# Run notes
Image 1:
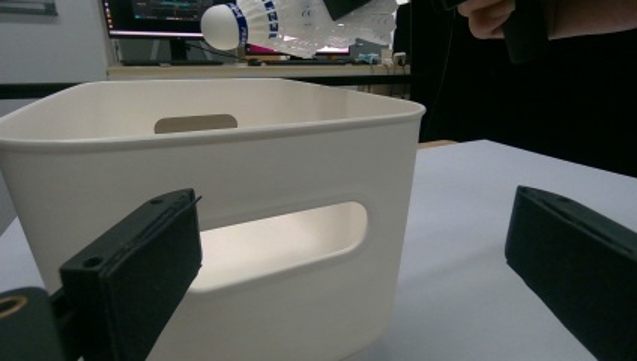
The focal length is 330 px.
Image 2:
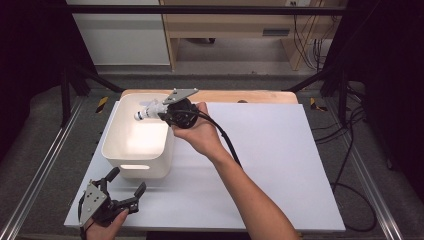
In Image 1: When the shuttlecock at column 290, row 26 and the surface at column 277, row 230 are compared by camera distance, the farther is the surface at column 277, row 230.
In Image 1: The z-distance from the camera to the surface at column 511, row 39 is 21.7 centimeters.
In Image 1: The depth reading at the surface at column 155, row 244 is 6.6 centimeters.
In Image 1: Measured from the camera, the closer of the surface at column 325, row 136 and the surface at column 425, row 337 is the surface at column 325, row 136.
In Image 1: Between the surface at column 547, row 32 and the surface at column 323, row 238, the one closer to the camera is the surface at column 547, row 32.
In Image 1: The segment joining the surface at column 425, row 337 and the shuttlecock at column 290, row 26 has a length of 22.6 centimeters.
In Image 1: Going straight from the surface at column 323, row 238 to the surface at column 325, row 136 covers 18.3 centimeters.
